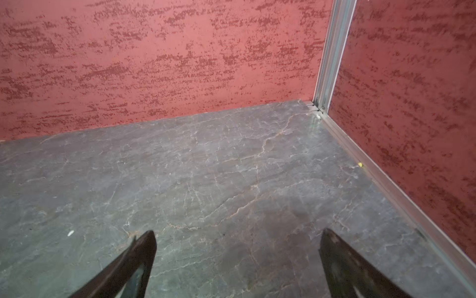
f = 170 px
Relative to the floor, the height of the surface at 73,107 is 2.0 inches.
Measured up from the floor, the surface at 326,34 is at 5.4 inches.
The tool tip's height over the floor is 4.8 inches.
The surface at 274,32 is 6.1 inches above the floor.
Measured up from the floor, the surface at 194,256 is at 0.0 inches.
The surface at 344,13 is 6.9 inches above the floor.
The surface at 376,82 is 3.2 inches above the floor.
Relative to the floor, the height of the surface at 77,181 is 0.0 inches.
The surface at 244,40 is 5.8 inches above the floor.
